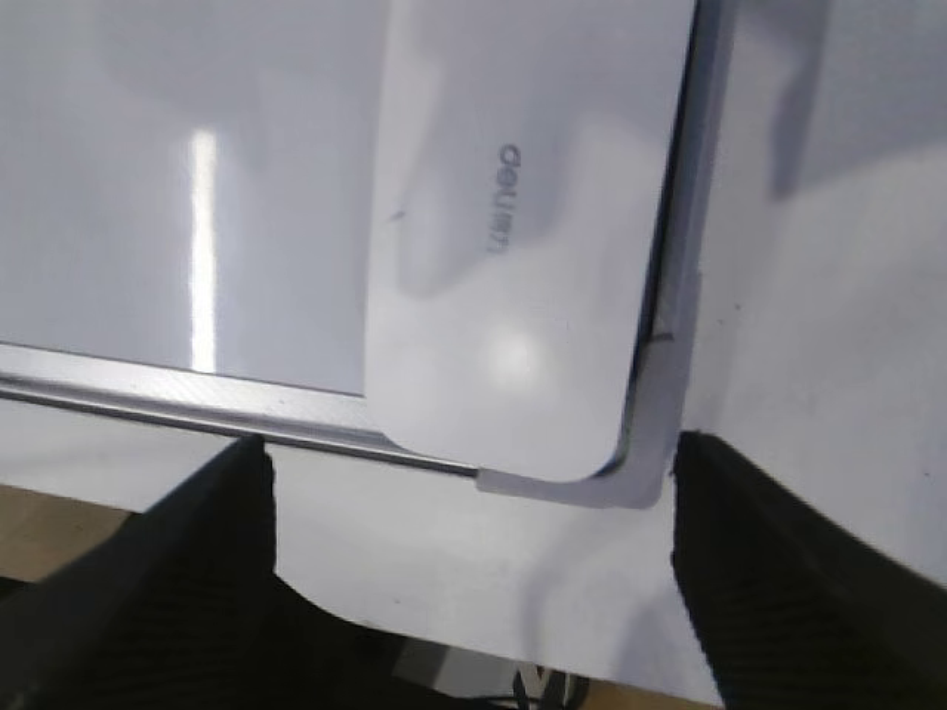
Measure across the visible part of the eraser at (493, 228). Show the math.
Actual size: about 6.2 cm
Endpoints: (375, 216), (652, 245)
Apparent size = sqrt((652 - 375)^2 + (245 - 216)^2) = 279 px
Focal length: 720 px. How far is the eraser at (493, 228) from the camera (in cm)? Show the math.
Distance from the camera = focal length * actual size / apparent size = 720 * 6.2 / 279 = 16.0 cm
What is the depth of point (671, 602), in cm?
21.5
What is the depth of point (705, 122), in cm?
17.1
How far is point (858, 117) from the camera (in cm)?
17.2
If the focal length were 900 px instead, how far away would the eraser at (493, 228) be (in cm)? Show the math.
Distance from the camera = focal length * actual size / apparent size = 900 * 6.2 / 279 = 20.0 cm
